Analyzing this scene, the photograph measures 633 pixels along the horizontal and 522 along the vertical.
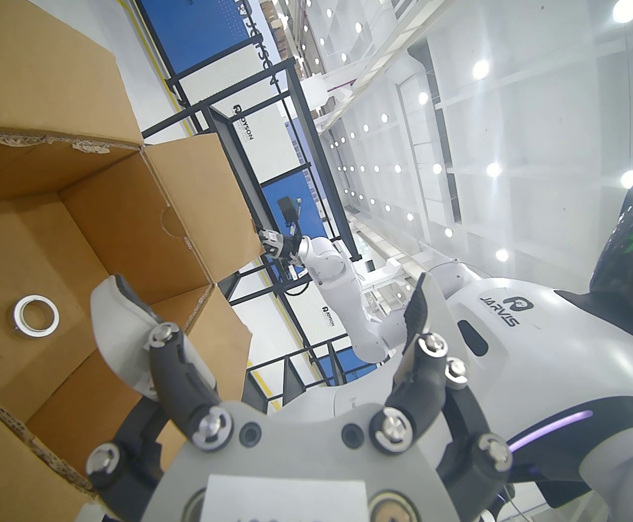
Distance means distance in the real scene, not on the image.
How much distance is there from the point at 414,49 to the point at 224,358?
19.973ft

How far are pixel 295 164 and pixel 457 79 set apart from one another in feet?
11.646

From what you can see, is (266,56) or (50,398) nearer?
(50,398)

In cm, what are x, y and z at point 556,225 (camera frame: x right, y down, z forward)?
(388.2, -57.1, 385.0)

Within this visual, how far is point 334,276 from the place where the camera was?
24.44 inches

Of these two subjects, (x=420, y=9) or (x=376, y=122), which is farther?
(x=376, y=122)

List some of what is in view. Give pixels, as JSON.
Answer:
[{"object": "small silver ring", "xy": [36, 315]}]

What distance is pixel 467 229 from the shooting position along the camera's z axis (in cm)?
508.2

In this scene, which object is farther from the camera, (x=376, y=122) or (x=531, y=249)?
(x=376, y=122)

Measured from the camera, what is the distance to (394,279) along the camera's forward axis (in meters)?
6.007

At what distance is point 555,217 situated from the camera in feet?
12.495

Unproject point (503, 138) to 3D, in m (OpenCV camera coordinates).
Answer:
(3.089, -2.024, 3.972)

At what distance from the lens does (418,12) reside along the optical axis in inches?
138.56

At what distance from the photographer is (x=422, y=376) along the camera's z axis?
0.074 metres

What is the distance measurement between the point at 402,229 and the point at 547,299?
647.6 centimetres

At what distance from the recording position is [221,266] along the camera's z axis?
0.412 meters

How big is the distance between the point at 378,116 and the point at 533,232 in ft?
12.966

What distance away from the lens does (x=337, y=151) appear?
6428 mm
